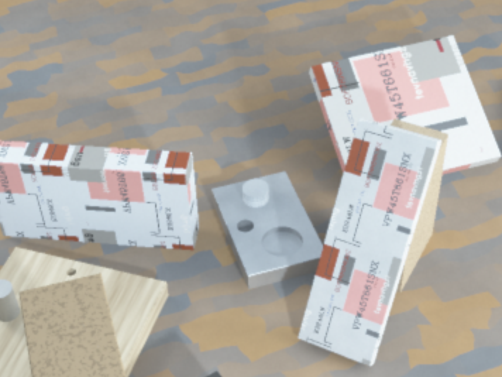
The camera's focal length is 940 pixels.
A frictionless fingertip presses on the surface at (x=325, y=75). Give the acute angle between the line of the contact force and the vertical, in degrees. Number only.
25
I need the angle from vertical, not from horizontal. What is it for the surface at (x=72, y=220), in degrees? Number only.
0
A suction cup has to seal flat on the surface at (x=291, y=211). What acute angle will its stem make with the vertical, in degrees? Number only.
0
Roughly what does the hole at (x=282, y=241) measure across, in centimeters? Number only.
4
